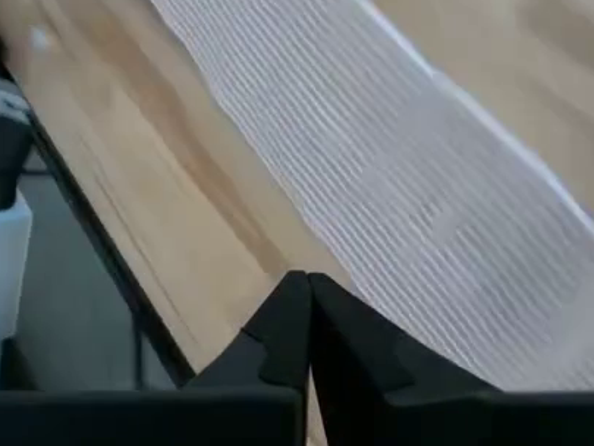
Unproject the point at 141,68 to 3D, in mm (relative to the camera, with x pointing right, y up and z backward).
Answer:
(-85, 84, -250)

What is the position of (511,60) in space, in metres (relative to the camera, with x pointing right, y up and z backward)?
(0.058, 0.044, -0.132)

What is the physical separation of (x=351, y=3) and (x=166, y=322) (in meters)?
0.207

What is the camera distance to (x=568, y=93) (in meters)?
0.125

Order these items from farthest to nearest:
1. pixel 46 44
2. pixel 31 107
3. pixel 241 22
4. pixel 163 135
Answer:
1. pixel 31 107
2. pixel 46 44
3. pixel 163 135
4. pixel 241 22

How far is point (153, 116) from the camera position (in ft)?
0.827

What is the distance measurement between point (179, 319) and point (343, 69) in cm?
17.4

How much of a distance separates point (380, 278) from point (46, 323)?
2.686m

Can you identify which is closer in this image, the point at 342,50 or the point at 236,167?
the point at 342,50

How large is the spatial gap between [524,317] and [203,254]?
15.3cm

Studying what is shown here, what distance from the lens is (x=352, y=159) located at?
0.565 feet

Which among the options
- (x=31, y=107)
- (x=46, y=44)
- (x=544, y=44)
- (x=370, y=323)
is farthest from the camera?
(x=31, y=107)

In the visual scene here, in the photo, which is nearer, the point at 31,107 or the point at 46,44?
the point at 46,44

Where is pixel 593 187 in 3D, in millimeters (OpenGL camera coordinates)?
(75, 9, -126)

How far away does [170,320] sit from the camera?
0.279 m

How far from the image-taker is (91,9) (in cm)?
27.5

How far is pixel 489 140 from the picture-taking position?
0.459ft

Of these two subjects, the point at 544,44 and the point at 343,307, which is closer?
the point at 343,307

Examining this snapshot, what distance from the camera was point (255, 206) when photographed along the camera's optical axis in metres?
0.211

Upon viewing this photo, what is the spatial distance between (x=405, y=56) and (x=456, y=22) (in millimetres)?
18

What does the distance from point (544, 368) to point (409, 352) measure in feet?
0.309

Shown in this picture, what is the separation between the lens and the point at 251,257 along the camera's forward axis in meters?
0.219

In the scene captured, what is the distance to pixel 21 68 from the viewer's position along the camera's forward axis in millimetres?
365
